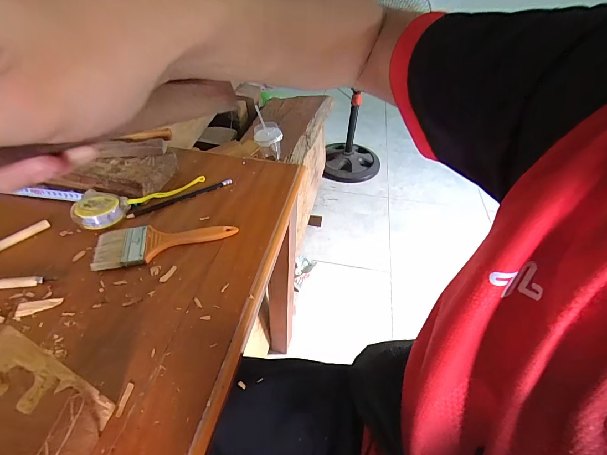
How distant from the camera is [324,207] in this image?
4.997 ft

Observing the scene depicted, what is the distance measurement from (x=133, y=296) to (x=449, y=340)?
0.35 m

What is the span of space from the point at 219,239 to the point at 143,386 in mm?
202

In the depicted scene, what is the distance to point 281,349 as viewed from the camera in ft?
3.46

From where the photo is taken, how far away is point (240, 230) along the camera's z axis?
1.533 feet

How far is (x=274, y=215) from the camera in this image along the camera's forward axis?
500mm

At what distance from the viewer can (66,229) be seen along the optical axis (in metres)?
0.46

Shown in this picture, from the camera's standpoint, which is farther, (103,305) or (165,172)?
(165,172)

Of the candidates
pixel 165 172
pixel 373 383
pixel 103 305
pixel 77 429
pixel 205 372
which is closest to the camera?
pixel 77 429

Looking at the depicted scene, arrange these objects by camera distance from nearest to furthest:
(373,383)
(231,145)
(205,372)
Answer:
1. (205,372)
2. (373,383)
3. (231,145)

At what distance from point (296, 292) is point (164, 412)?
0.92m

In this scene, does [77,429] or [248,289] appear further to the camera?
[248,289]

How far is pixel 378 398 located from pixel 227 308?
232 mm

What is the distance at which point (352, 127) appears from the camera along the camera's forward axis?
5.387 feet

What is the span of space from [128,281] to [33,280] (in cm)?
11.0

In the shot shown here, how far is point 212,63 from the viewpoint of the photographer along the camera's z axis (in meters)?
0.18

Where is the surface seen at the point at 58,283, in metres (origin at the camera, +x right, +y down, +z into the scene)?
(-0.311, 0.071, 0.395)

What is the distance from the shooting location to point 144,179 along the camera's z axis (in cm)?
48.1

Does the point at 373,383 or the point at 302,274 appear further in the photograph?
the point at 302,274

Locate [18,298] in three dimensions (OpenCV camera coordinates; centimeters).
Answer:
(-34.3, 8.5, 37.5)

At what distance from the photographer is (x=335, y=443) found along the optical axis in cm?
39.7

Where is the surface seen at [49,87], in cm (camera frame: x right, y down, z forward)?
(-8.8, -4.8, 10.7)

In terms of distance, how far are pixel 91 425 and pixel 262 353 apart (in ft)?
2.33
